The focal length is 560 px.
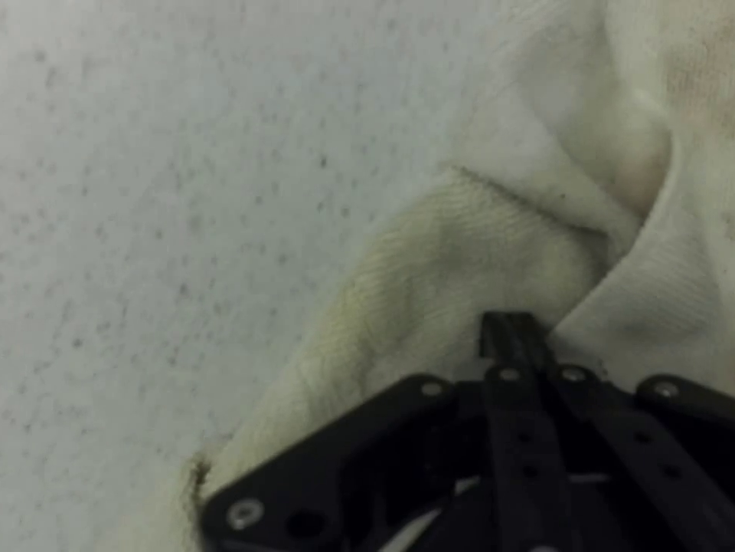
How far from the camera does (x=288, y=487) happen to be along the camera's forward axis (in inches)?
3.64

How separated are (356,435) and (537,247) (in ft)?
0.268

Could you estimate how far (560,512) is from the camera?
7.6 cm

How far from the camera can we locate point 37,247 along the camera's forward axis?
14.9 centimetres

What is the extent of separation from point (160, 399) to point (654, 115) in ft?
0.525

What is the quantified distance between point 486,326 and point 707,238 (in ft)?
0.229

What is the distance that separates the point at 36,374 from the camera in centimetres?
15.5

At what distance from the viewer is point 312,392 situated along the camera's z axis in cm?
15.6

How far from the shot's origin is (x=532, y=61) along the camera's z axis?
0.495 feet

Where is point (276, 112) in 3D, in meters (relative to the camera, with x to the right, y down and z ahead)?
(-0.024, -0.043, 0.149)

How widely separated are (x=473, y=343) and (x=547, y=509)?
0.288ft

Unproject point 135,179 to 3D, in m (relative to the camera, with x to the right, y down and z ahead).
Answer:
(-0.059, -0.025, 0.148)

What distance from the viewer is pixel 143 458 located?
0.163m

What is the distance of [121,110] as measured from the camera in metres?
0.145

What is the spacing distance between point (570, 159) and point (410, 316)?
6.3 centimetres

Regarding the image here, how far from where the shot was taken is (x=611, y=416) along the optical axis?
0.101 metres

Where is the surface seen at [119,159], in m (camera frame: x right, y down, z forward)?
(-0.063, -0.030, 0.147)

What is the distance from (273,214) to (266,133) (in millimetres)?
21
